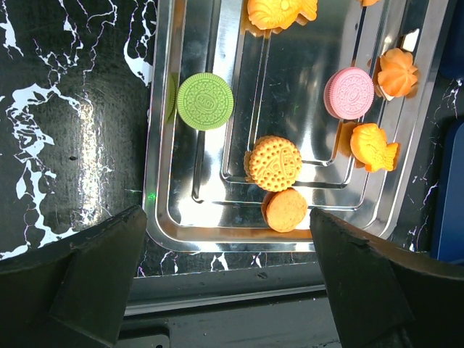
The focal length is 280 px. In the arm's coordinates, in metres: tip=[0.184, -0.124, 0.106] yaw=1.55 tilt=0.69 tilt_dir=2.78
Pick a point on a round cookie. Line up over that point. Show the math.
Round cookie: pixel (276, 162)
Where the gripper would land: (199, 174)
Error right in the picture: about 0.063 m
Error up in the picture: about 0.011 m
Picture right, in the arm's axes = (cos(yaw), sin(yaw)) = (cos(1.55), sin(1.55)) = (0.021, 1.000)
Picture up, in the arm's axes = (-sin(yaw), cos(yaw)) = (-1.000, 0.021)
Move = error right * picture right + error up * picture up = 0.063 * (0.021, 1.000) + 0.011 * (-1.000, 0.021) = (-0.010, 0.063) m
Target = tip + move = (0.184, -0.124) + (-0.010, 0.063) = (0.174, -0.061) m
Distance to move = sqrt((-0.010)^2 + 0.063^2) = 0.064 m
Lined up before moving (within 0.02 m)? 0.064 >= 0.02, so no
